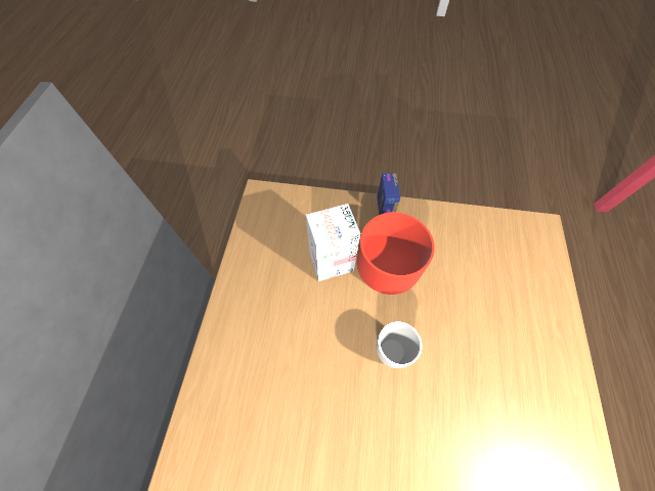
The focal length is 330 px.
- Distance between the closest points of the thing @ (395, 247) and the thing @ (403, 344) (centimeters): 6.6
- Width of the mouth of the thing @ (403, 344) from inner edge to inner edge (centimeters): 5.7
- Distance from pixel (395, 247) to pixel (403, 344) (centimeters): 18.1
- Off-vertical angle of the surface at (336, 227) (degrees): 90
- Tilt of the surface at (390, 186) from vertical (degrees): 89
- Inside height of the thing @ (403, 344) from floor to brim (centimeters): 6.5
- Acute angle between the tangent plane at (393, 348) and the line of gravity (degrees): 90
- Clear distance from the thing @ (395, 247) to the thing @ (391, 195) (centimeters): 3.4
